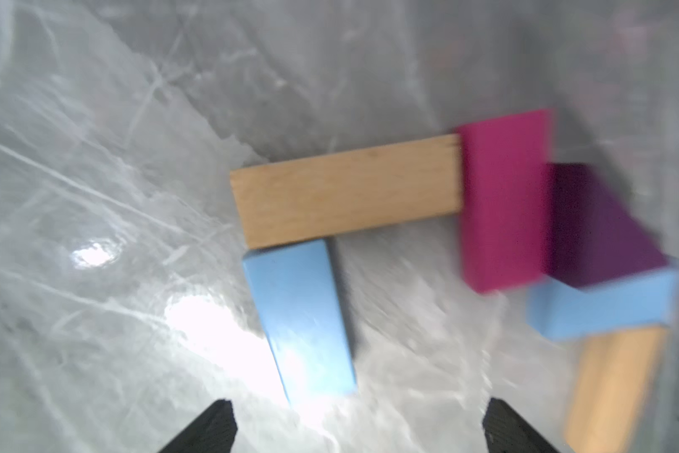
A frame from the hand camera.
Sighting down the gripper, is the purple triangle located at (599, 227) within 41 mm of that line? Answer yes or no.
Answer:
no
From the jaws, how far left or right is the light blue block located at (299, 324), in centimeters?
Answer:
About 2.6 cm to the left.
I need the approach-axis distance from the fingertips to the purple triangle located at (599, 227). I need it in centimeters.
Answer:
2.9 cm.
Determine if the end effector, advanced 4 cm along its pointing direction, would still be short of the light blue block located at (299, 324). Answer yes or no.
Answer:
no
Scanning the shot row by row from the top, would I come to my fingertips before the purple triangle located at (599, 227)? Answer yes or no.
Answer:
No.
